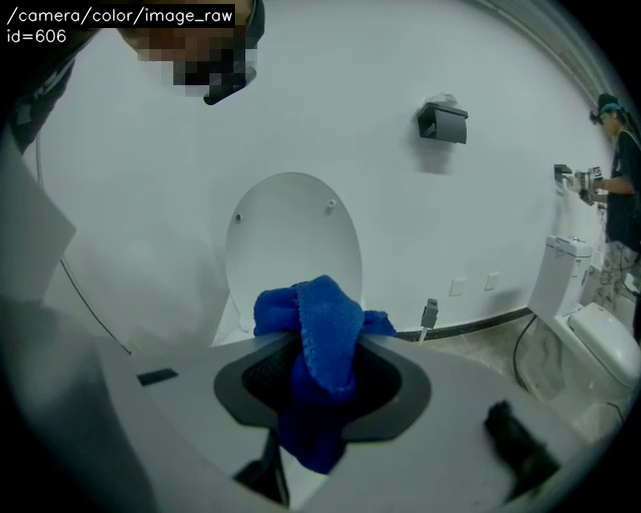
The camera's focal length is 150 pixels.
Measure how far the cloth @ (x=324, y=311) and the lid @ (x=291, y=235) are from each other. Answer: 281 mm
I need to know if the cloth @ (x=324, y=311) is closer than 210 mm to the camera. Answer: yep
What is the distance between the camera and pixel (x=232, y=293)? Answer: 394 mm
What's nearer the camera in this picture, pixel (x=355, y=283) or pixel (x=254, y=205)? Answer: pixel (x=355, y=283)
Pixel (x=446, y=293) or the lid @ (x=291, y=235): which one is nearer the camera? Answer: the lid @ (x=291, y=235)
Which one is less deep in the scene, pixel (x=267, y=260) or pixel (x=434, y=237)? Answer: pixel (x=267, y=260)
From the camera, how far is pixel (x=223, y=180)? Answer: 600 mm
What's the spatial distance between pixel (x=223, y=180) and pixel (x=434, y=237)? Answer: 969 mm
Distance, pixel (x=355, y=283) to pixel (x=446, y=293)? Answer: 621 mm
